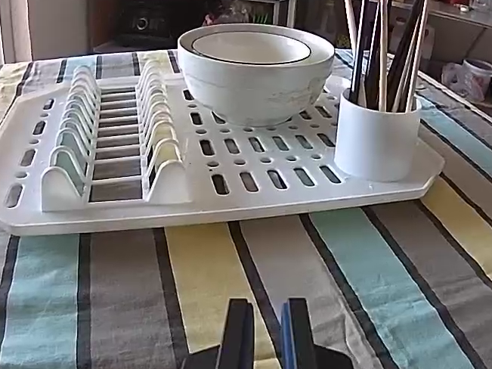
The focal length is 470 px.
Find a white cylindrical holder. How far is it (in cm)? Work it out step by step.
Pixel: (375, 143)
Endpoints: (337, 133), (417, 142)
Apparent size = √((417 − 337)² + (142 − 133)²) = 81 px
Real size ≈ 6.5 cm
Distance from the camera = focal length × real size / apparent size = 470 × 6.5 / 81 = 37.7 cm
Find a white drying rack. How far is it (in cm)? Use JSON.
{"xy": [124, 153], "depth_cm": 38.7}
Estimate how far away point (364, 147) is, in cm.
36.1
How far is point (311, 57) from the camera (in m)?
0.431
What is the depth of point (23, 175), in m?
0.341
